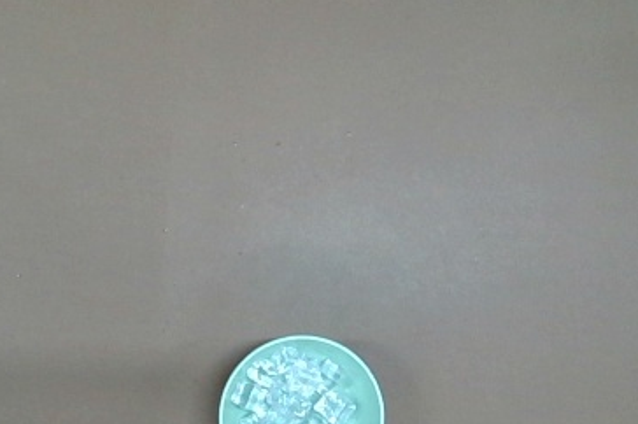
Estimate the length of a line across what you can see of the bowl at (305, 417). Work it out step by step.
Actual size ≈ 13.9 cm
Opposite edges: (218, 417), (384, 417)
Apparent size = 384 − 218 = 166 px
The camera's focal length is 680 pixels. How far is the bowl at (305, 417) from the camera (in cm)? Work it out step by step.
Distance = focal length × actual size ÷ apparent size = 680 × 13.9 ÷ 166 = 56.9 cm
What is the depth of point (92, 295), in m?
0.591
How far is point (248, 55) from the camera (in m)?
0.594
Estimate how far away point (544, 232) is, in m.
0.609
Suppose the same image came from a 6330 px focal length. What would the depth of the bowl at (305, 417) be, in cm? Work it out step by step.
Distance = focal length × actual size ÷ apparent size = 6330 × 13.9 ÷ 166 = 530.0 cm
